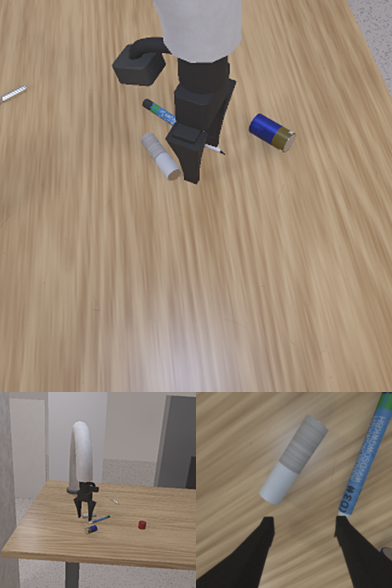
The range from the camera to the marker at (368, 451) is 107 mm.
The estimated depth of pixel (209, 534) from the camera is 142 mm.
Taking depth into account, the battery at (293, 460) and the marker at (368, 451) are 54 mm apart.
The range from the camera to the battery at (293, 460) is 103 mm.
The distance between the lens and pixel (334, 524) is 136 mm.
